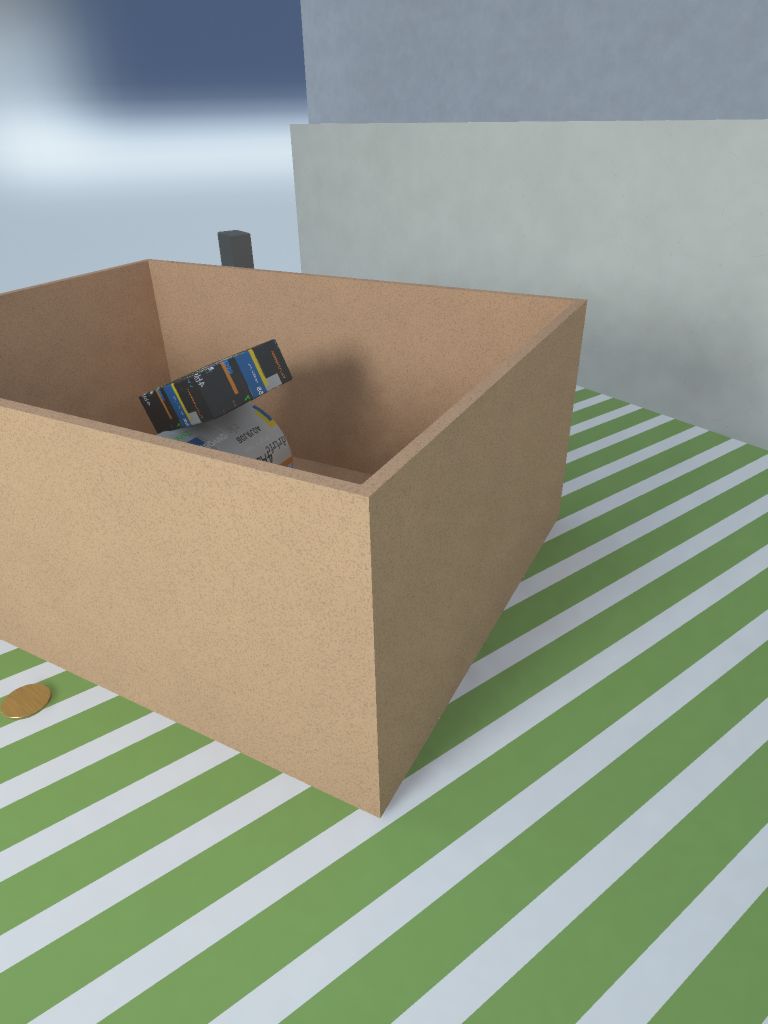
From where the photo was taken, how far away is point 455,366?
509mm

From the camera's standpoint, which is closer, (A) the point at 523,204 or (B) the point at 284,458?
(B) the point at 284,458

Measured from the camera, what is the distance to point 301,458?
2.062ft

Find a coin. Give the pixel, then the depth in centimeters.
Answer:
(26, 701), 37.2 centimeters

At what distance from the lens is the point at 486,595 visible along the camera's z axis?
0.388 meters

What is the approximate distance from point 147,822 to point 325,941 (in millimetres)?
101

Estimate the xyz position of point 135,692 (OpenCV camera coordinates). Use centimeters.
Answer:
(-13.6, 9.9, 36.7)

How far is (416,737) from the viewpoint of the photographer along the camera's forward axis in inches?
12.97

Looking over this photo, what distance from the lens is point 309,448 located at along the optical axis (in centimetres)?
61.8

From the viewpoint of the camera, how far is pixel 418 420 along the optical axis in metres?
0.547

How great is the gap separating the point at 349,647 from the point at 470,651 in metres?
0.140

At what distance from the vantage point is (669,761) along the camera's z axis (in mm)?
332

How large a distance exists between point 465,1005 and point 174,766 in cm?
17.1

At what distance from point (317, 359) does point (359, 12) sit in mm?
4896

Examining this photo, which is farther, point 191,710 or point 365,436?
point 365,436

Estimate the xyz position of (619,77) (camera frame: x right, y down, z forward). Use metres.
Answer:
(1.164, -2.148, 3.305)

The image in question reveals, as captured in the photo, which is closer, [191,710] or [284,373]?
[191,710]

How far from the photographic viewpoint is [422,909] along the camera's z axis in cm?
27.3
